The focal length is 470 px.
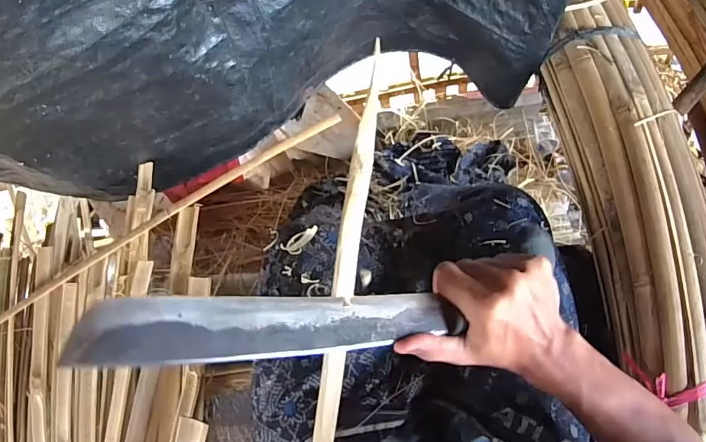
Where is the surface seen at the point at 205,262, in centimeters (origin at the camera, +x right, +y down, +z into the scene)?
(-37.1, 10.9, 115.1)

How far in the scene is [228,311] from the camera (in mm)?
284

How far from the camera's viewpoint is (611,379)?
34.8 cm

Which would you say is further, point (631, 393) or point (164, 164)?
point (164, 164)

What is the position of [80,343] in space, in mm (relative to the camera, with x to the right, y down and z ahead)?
(-163, 78, 244)

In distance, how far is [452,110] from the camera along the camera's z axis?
47.71 inches

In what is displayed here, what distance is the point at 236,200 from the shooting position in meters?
1.174

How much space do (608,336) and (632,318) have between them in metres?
0.045

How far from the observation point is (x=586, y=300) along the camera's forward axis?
22.55 inches

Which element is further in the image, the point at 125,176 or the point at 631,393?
the point at 125,176

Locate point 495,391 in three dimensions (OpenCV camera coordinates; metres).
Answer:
(0.158, 0.186, 0.473)

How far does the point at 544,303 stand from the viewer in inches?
13.48

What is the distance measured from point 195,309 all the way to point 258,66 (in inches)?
16.77

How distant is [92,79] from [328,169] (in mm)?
748

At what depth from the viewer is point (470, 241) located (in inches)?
24.10

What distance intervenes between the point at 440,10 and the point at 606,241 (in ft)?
1.429

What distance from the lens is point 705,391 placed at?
42.9cm

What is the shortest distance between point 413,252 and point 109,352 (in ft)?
1.527

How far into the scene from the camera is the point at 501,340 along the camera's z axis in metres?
0.337

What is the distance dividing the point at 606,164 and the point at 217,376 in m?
0.611
